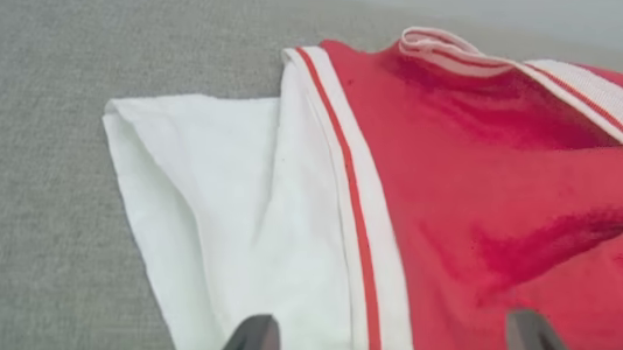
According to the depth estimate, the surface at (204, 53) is 29 cm from the camera.
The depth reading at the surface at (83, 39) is 28 cm.
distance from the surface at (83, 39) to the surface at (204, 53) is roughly 5 cm
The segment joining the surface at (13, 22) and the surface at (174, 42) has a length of 7 cm.
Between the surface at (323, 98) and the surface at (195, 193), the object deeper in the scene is the surface at (323, 98).
